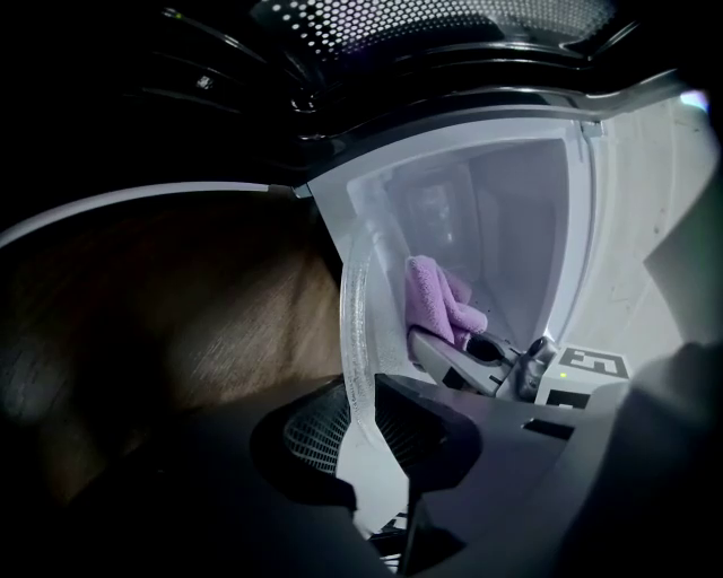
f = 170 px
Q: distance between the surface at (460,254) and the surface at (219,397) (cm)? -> 45.2 cm
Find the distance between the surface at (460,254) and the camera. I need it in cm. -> 36.6 cm
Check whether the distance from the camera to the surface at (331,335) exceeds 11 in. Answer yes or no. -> No
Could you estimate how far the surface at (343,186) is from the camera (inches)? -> 4.7 in
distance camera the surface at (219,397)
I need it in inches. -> 2.4 in
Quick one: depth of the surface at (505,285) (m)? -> 0.282 m
